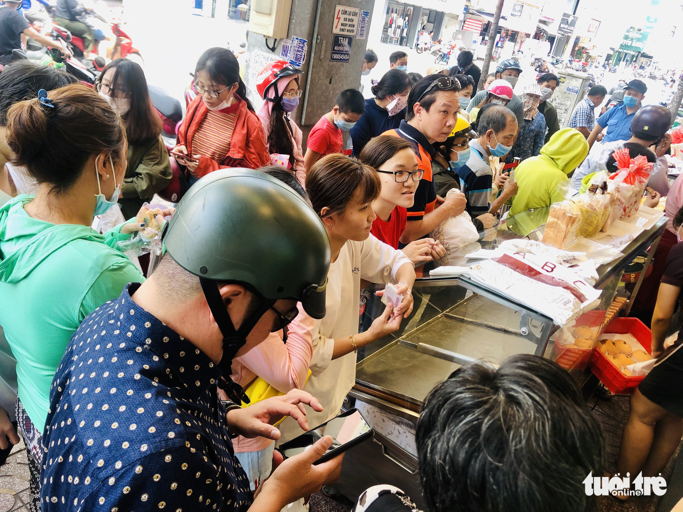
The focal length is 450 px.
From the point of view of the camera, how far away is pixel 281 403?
140 cm

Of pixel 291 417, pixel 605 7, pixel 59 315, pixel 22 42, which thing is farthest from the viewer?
pixel 605 7

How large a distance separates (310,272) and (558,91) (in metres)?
13.6

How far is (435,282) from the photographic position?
2.39m

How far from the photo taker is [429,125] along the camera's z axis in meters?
3.09

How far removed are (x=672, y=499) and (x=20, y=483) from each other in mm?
3474

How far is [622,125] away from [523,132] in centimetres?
212

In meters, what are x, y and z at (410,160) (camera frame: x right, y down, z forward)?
(0.38, -0.52, 2.48)

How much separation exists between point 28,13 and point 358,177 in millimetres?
5133

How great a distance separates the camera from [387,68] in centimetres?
1267

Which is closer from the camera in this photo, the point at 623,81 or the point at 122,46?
the point at 122,46

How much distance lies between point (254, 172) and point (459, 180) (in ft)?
8.60

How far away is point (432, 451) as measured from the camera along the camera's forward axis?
3.22 feet

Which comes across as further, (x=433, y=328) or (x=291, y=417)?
(x=433, y=328)

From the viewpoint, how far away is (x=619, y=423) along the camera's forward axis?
3.51 meters

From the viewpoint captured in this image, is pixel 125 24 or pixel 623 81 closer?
pixel 125 24

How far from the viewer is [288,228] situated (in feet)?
3.13

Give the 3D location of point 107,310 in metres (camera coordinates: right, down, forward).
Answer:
(-0.54, 0.13, 1.04)

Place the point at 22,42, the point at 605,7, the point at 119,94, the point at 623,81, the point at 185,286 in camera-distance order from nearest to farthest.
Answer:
the point at 185,286 < the point at 119,94 < the point at 22,42 < the point at 623,81 < the point at 605,7

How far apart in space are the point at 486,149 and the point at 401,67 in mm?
5160

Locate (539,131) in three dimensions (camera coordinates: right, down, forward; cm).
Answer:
(287, -180, 657)

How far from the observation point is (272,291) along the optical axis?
0.96 metres

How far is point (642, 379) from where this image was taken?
9.39 feet
